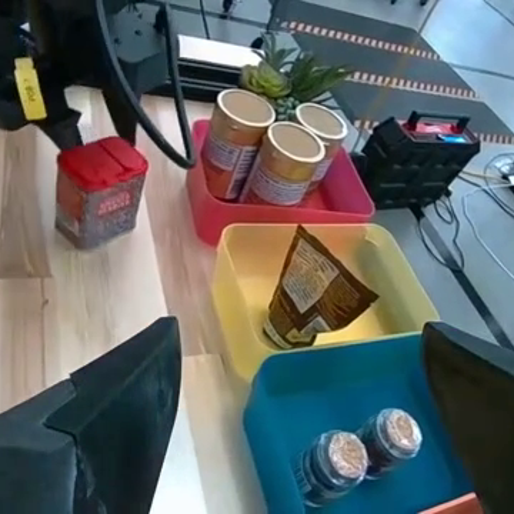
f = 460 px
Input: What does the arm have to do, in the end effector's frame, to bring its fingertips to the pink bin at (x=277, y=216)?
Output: Right 0.1 in, then down 2.5 in, then forward 13.9 in.
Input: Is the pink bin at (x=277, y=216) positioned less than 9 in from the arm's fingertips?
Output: No.
